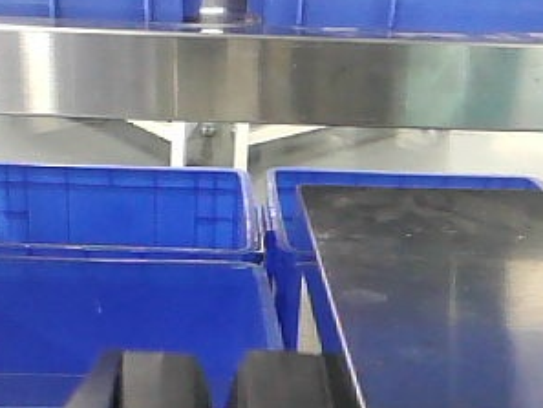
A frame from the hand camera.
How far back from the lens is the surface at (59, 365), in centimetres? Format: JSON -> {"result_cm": 107.4}
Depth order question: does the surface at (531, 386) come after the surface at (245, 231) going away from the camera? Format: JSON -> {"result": false}
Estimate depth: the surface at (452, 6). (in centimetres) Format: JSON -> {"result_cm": 66.5}
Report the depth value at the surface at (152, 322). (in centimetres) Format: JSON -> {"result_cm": 107.6}
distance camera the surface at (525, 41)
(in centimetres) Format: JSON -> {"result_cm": 62.7}
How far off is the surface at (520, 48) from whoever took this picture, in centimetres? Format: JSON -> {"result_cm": 61.2}
